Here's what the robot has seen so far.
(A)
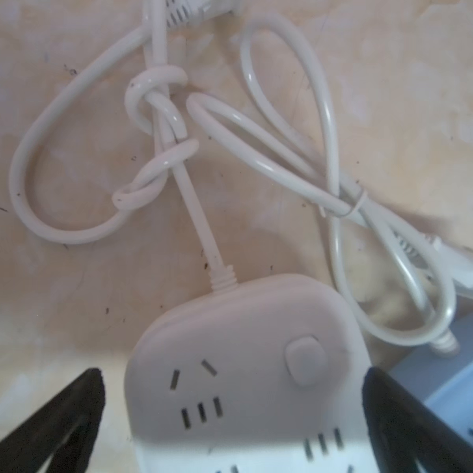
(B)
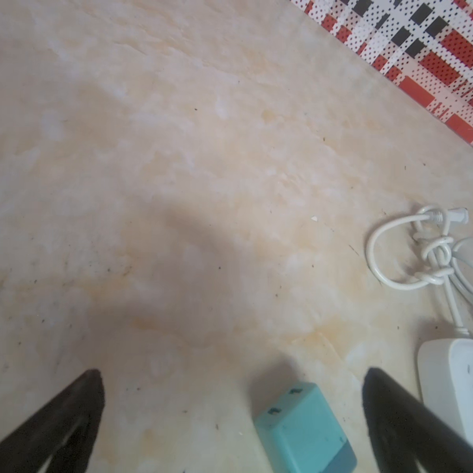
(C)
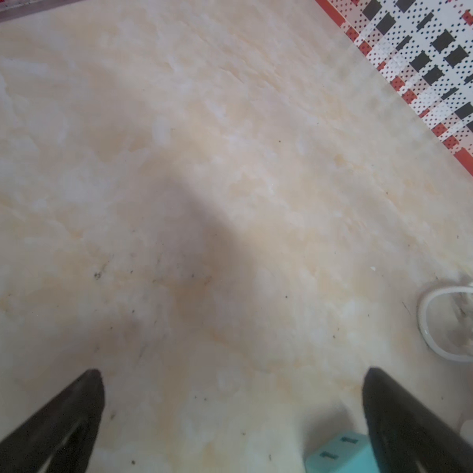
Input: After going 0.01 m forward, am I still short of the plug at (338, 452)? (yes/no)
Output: yes
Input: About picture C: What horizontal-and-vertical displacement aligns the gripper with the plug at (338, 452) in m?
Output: Adjust 0.062 m to the right and 0.089 m down.
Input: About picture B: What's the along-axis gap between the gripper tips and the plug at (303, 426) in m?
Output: Around 0.026 m forward.
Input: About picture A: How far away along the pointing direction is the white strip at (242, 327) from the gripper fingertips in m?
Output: About 0.017 m, forward only.
